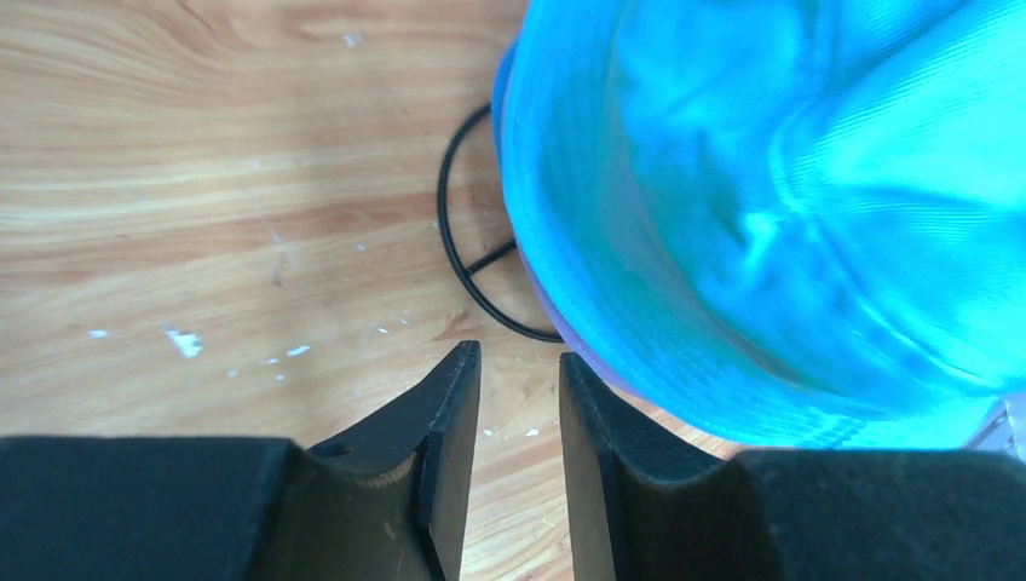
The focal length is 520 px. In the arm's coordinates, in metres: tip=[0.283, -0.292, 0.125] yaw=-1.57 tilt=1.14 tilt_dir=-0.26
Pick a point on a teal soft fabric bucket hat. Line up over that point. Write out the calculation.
Teal soft fabric bucket hat: pixel (760, 148)
Spot straight below the gripper: (405, 373)
Offset right in the picture ≈ 0.013 m
Offset up in the picture ≈ 0.037 m
Picture right, in the arm's axes = (cos(yaw), sin(yaw)) = (cos(-1.57), sin(-1.57)) = (0.001, -1.000)
Picture up, in the arm's axes = (-sin(yaw), cos(yaw)) = (1.000, 0.001)
Move = offset right × picture right + offset up × picture up = 0.013 × (0.001, -1.000) + 0.037 × (1.000, 0.001) = (0.037, -0.013) m
Target = tip + move = (0.283, -0.292) + (0.037, -0.013) = (0.320, -0.305) m
Distance to move = √(0.037² + (-0.013)²) = 0.039 m
Lined up already (within 0.02 m)? 0.039 ≥ 0.02, so no
